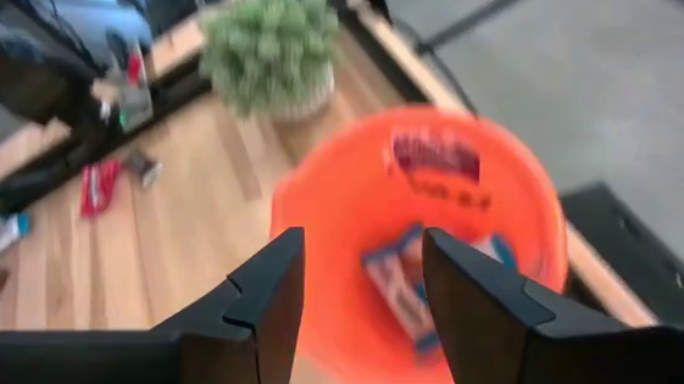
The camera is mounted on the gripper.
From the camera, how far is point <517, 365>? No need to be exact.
0.07 metres
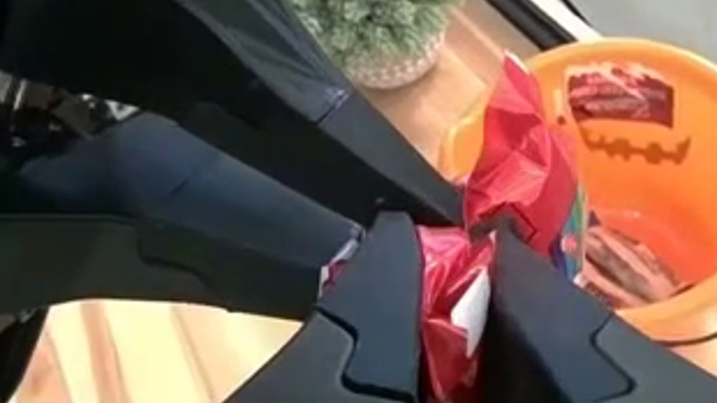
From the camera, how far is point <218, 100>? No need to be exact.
0.11 metres
